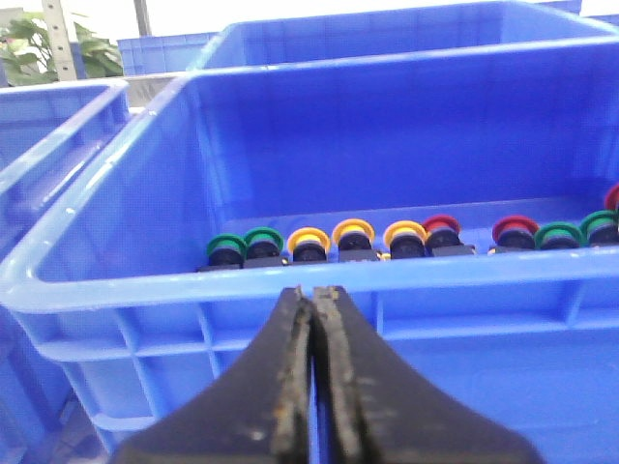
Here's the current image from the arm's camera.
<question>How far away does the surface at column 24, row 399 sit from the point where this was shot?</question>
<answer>about 27.0 cm</answer>
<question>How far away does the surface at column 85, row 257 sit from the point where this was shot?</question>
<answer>about 22.7 cm</answer>
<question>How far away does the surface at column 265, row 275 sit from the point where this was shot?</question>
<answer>about 17.4 cm</answer>
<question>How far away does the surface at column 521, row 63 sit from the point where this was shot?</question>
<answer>about 43.4 cm</answer>
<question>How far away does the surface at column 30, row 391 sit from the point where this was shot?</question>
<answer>about 27.5 cm</answer>
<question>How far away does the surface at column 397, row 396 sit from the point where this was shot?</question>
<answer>about 6.8 cm</answer>
